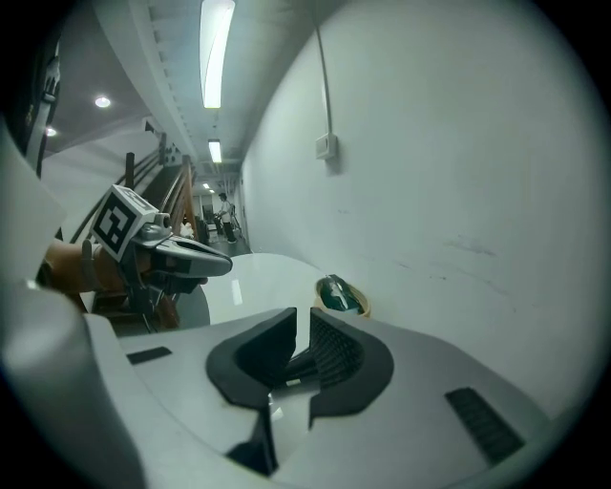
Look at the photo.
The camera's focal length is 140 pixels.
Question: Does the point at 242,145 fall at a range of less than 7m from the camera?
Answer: Yes.

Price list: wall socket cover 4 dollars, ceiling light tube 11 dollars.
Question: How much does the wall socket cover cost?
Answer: The wall socket cover costs 4 dollars.

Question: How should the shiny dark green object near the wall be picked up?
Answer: Close the jaws on it gently and lift slowly, since its smooth surface could slip.

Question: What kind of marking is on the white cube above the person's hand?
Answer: A black and white square code

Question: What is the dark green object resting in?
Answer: A round yellowish-tan container

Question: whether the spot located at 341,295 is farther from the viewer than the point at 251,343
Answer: Yes.

